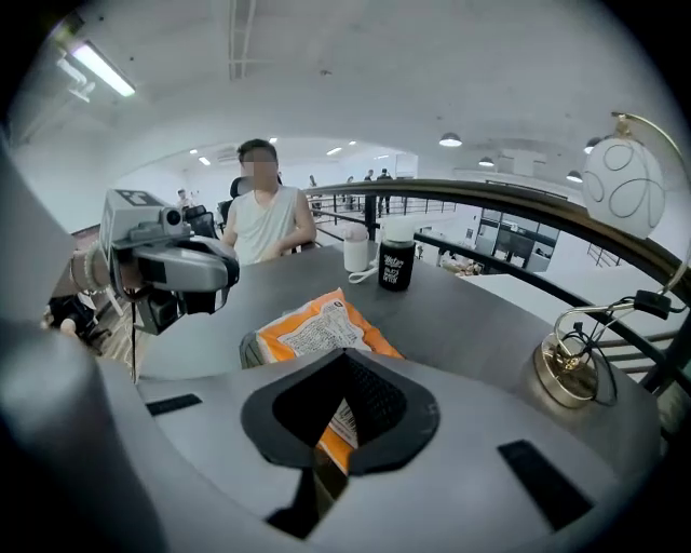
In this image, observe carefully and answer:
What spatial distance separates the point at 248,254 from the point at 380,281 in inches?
29.55

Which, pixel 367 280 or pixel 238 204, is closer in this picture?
pixel 367 280

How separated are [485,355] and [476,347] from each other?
0.021 m

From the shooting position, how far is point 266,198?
0.806 m

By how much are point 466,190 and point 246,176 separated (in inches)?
40.07

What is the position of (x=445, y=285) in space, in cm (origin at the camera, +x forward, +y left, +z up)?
(38.7, -26.0, -3.7)

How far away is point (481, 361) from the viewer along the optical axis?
19.6 centimetres

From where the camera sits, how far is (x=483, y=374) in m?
0.176

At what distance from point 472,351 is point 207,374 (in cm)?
43.5

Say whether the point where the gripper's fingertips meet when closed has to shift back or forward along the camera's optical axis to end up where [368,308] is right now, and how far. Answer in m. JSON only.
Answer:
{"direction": "forward", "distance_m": 0.227}

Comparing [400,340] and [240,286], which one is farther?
[240,286]

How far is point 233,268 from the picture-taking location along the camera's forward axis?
119 millimetres

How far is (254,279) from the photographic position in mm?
466

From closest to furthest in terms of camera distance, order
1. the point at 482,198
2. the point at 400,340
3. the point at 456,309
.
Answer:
the point at 400,340, the point at 456,309, the point at 482,198

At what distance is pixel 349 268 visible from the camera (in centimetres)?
47.6

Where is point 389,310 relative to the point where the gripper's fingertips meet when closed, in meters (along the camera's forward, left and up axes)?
(0.217, -0.096, -0.027)

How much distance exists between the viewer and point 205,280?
99 millimetres

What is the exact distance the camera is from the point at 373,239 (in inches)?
38.35

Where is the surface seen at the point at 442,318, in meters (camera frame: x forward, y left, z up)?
(0.291, -0.191, -0.093)

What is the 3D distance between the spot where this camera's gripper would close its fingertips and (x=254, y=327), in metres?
0.261

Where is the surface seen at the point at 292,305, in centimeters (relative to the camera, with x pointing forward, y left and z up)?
(35.2, 12.1, -7.5)

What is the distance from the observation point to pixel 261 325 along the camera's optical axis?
0.970 feet

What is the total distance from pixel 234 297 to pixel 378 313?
36.5 cm

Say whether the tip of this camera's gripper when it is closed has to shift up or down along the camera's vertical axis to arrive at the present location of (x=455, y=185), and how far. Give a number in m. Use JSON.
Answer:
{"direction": "up", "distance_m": 0.333}

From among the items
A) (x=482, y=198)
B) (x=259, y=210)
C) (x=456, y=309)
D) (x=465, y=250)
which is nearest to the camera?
(x=456, y=309)

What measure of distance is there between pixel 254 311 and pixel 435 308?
397 mm

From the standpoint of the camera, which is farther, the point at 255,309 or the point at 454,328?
the point at 255,309
